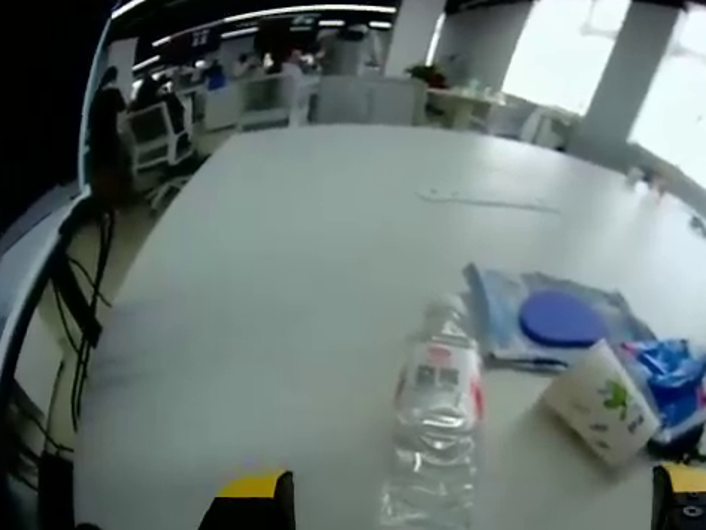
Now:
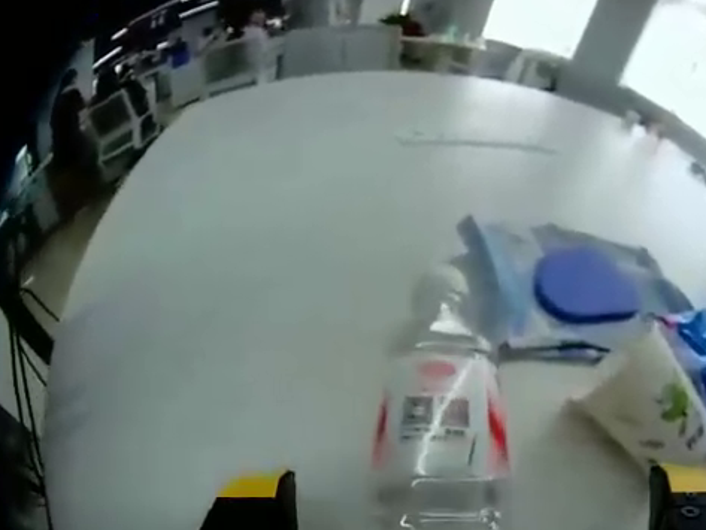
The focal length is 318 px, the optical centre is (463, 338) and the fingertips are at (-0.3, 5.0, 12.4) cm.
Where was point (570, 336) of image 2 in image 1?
[543, 354]
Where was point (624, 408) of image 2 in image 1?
[575, 397]
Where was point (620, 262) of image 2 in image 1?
[595, 302]
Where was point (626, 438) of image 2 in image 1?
[580, 424]
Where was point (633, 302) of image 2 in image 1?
[602, 333]
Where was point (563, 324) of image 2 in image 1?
[538, 346]
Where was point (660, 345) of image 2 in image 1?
[605, 354]
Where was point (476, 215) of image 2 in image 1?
[478, 263]
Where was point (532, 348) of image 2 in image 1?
[512, 360]
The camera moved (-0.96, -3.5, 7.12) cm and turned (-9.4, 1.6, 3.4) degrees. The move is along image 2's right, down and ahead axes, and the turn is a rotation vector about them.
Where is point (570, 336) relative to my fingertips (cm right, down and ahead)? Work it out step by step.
Same point in image 1: (543, 354)
Lens distortion: small
With the camera's turn undone = (543, 354) rotated by (9.4, -1.6, -3.4) degrees = (533, 297)
Parallax in y = 297 - 336 = -39 px
Pixels from centre = 297 - 338 = -41 px
Depth = (focal length * move down - pixels from centre * move ahead) / parallax = (318 * (-3.5) - (-41) * 7.12) / (-39) = (-1113 - (-291.92)) / (-39) = -821.08 / (-39) = 21.1 cm
Right of the camera ~ 7.4 cm
Down from the camera ~ -0.2 cm
From the fingertips = (right, down, depth) - fingertips = (7.4, -0.2, 21.1) - (-0.3, 5.0, 12.4) = (7.7, -5.2, 8.7) cm
Between the fingers? no
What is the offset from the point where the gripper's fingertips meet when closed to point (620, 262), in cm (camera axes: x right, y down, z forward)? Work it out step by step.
Same point in image 1: (595, 302)
Lens distortion: too large to triangulate
Depth by eye ~ 28.3 cm
Right of the camera ~ 15.7 cm
Down from the camera ~ -7.7 cm
From the fingertips = (right, down, depth) - fingertips = (15.7, -7.7, 28.3) - (-0.3, 5.0, 12.4) = (16.0, -12.7, 15.9) cm
Between the fingers? no
